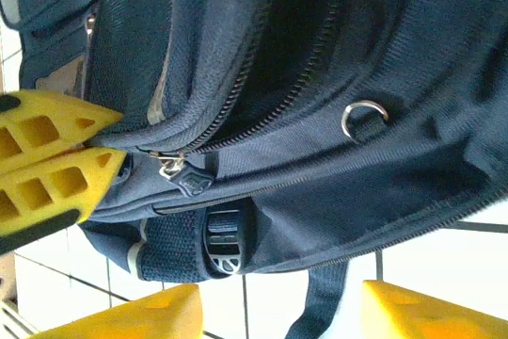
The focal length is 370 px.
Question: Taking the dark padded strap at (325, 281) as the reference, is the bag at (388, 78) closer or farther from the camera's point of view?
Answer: closer

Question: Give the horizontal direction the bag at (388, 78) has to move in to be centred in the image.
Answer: left

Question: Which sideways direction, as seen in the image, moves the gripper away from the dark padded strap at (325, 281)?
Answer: left

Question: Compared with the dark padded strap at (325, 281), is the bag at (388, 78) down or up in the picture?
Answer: up

